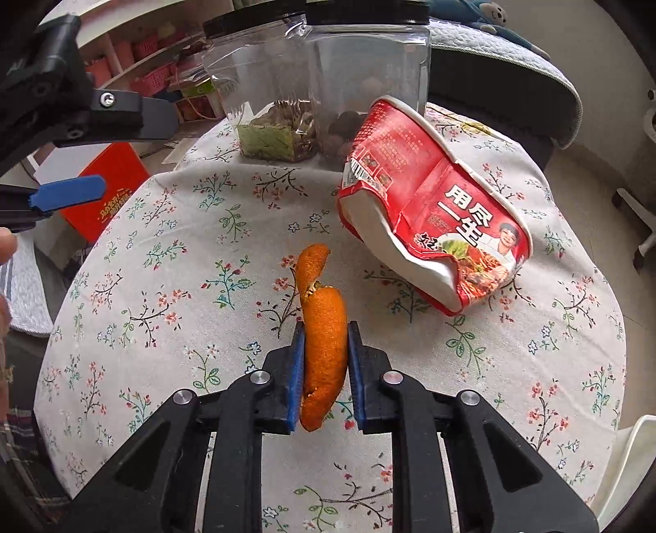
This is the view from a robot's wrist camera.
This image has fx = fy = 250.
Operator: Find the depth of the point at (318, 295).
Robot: 12.0 centimeters
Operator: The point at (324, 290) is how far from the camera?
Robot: 12.3 centimeters
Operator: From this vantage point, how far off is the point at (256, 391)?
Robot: 6.9 centimeters
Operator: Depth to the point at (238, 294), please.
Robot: 16.8 centimeters
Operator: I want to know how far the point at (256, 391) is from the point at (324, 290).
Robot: 6.4 centimeters
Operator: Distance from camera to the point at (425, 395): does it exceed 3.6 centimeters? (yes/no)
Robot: yes
